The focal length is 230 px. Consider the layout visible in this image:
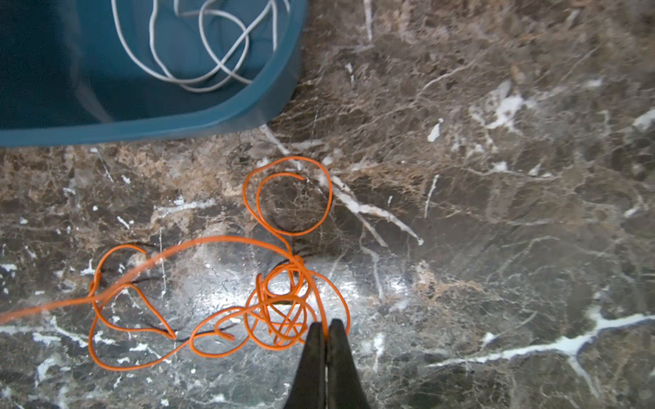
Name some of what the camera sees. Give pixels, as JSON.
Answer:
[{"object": "thin orange tangled wire", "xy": [283, 307]}]

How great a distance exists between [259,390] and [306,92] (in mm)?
199

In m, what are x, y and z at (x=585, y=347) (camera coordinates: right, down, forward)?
(0.181, 0.096, 0.160)

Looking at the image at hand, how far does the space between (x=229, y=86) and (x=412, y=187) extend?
0.430 feet

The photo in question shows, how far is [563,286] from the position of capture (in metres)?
0.16

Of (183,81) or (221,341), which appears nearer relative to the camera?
(183,81)

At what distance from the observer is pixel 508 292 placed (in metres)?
0.16

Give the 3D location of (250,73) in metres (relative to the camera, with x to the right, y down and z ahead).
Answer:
(-0.048, -0.074, 0.140)

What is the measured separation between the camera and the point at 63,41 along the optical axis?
0.13m

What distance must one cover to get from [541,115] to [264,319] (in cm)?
21.9

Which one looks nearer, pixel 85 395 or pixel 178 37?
pixel 178 37

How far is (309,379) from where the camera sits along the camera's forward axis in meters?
0.06

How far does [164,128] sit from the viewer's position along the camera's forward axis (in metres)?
0.08

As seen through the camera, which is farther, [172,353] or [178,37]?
[172,353]

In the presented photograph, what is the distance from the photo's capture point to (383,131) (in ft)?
0.48

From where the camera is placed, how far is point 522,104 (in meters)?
0.14

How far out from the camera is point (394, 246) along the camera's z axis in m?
0.15

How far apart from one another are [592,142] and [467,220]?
9.0 cm
